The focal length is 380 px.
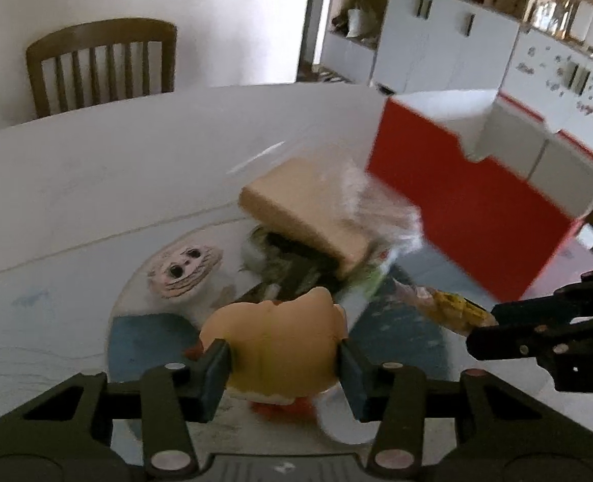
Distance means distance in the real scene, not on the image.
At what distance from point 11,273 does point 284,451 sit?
0.247m

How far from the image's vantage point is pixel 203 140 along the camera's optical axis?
429 millimetres

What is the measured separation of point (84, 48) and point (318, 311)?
108.7 cm

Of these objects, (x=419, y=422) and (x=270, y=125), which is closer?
(x=419, y=422)

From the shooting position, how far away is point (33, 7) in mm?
705

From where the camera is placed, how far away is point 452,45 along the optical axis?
189.5 cm

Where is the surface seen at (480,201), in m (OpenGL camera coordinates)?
(0.154, 0.034, -0.293)

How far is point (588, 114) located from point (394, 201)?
5.840ft

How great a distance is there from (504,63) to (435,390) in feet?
7.034

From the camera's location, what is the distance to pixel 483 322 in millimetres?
185

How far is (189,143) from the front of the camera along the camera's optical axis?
41.9cm

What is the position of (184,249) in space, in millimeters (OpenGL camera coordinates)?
(-77, -5, -256)

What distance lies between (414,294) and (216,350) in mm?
117

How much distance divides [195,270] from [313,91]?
456 mm

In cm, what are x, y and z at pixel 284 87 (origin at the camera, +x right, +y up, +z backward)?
(-1.8, 25.2, -59.5)

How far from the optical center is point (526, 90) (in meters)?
1.613

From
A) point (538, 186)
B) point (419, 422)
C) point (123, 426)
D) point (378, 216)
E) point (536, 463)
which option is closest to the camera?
point (536, 463)

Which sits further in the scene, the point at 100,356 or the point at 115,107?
the point at 115,107

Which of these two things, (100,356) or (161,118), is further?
(161,118)

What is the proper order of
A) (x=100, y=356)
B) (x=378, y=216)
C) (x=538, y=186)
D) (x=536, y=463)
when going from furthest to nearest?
1. (x=538, y=186)
2. (x=378, y=216)
3. (x=100, y=356)
4. (x=536, y=463)

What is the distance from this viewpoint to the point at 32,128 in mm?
413

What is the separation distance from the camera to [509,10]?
163.0 centimetres

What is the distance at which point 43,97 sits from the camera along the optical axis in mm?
853
